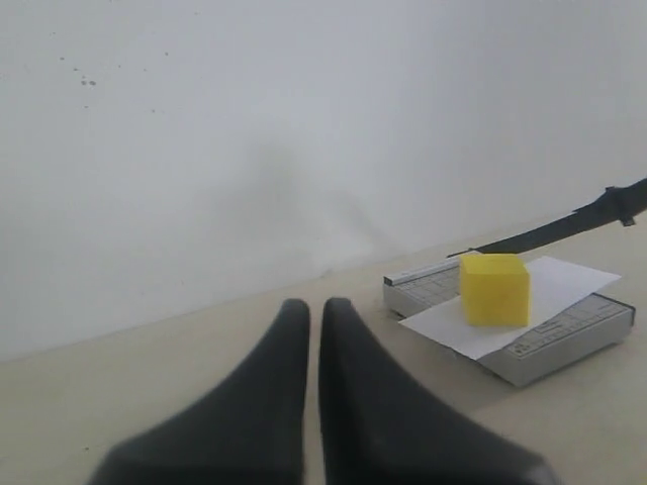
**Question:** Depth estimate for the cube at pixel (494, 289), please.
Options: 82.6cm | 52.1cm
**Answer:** 52.1cm

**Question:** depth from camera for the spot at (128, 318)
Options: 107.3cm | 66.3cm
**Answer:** 66.3cm

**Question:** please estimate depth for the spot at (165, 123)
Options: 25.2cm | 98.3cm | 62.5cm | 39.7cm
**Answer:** 62.5cm

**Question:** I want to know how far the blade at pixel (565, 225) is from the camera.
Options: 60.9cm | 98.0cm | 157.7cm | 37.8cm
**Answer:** 60.9cm

